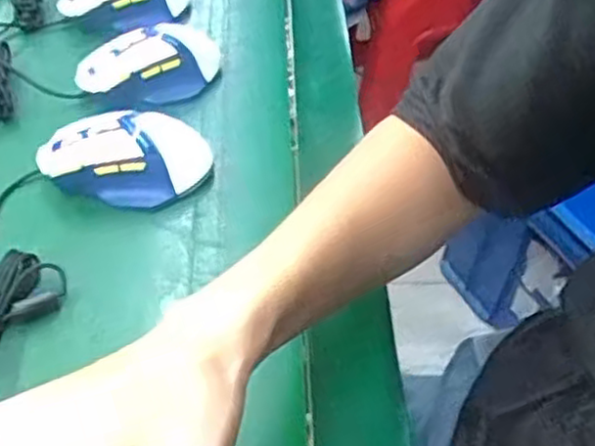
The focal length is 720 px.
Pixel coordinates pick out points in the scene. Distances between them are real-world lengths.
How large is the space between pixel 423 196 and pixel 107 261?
8.20 inches

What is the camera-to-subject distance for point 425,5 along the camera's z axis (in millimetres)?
1274

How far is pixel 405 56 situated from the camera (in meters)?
1.289

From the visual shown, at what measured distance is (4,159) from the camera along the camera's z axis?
52.8 cm

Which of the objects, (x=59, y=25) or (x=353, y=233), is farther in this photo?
(x=59, y=25)

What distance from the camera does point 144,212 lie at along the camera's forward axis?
49.1 centimetres

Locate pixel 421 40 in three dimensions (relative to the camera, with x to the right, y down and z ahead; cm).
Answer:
(20.8, -31.2, 129.1)

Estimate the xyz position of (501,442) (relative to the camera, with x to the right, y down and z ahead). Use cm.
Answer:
(11.0, 12.1, 40.4)

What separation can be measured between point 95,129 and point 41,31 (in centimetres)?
21.8

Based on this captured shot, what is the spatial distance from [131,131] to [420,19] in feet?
2.904

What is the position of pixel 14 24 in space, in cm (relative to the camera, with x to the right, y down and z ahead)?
(-26.0, -18.2, 64.5)

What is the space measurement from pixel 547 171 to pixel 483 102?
0.214 feet

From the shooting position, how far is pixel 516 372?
436mm

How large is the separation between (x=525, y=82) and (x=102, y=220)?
0.280 meters

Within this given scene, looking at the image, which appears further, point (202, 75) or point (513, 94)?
point (202, 75)

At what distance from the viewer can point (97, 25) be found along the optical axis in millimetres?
646

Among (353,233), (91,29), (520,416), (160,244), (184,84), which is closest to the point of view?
(353,233)

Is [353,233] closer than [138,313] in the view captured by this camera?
Yes

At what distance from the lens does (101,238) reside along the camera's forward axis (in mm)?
472

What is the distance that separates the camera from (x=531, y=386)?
423mm

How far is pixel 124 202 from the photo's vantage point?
0.490 metres

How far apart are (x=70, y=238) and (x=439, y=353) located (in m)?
0.980

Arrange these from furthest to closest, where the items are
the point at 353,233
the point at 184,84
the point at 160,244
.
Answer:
the point at 184,84
the point at 160,244
the point at 353,233
